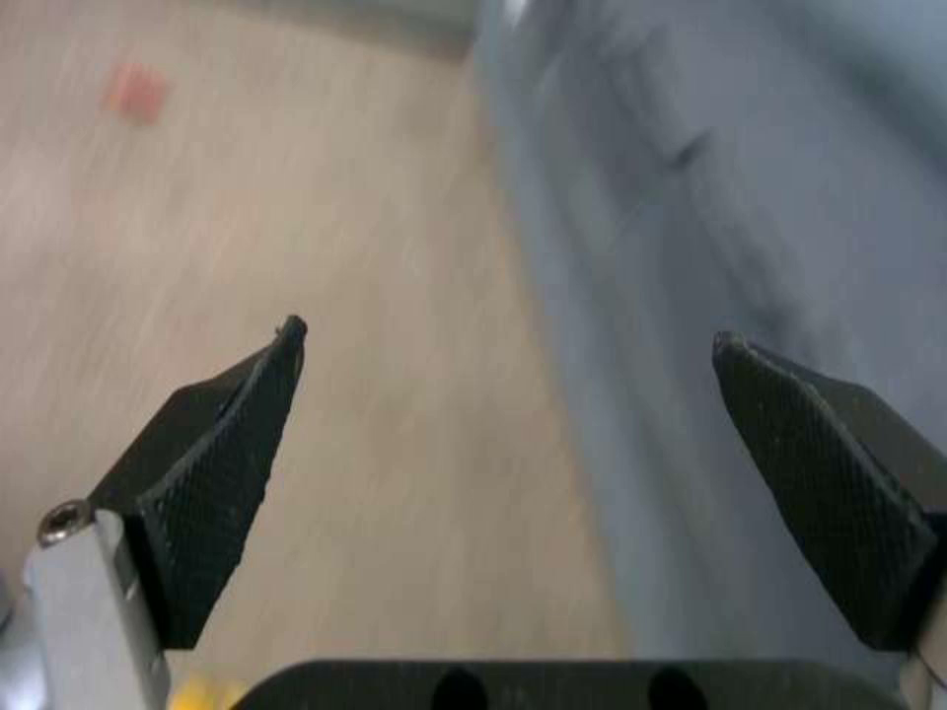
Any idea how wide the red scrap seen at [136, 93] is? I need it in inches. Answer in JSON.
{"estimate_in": 2.6}
